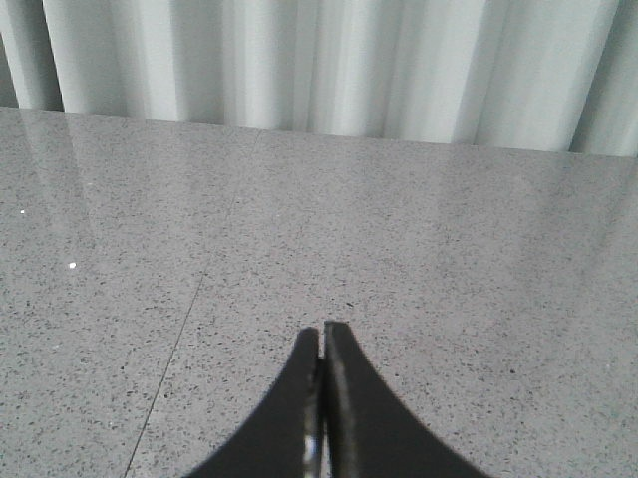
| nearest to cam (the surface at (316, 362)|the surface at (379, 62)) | The surface at (316, 362). |
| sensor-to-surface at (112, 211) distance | 48 centimeters. |
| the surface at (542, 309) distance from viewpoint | 41 centimeters. |
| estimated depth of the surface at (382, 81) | 67 centimeters. |
